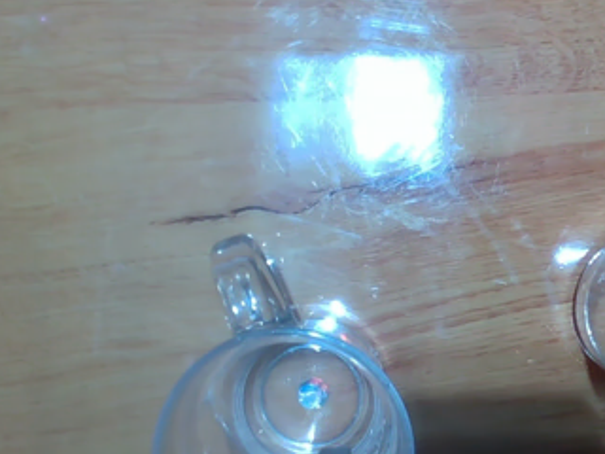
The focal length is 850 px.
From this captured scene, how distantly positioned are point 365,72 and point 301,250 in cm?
9.4

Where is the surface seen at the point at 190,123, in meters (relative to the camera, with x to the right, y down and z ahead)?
(-0.056, -0.051, 0.436)

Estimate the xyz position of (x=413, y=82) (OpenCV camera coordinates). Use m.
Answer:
(0.055, -0.072, 0.425)

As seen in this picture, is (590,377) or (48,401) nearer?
(590,377)

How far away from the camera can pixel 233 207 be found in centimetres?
43.3

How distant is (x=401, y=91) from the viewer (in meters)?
0.425

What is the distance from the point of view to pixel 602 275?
41.4 centimetres

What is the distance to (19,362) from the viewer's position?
1.452 ft

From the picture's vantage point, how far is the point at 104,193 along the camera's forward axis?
439 millimetres

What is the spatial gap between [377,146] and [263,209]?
65 millimetres

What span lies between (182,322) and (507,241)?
0.168 m

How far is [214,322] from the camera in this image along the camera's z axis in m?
0.433

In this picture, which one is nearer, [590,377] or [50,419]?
[590,377]

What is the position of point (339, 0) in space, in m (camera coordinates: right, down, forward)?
(0.019, -0.112, 0.428)

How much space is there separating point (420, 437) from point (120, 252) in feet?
0.580

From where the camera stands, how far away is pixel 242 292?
1.112 ft

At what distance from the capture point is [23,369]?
0.442m

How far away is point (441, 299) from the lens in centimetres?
42.2

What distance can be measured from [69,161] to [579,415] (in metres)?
0.284

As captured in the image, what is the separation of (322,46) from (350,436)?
192 millimetres
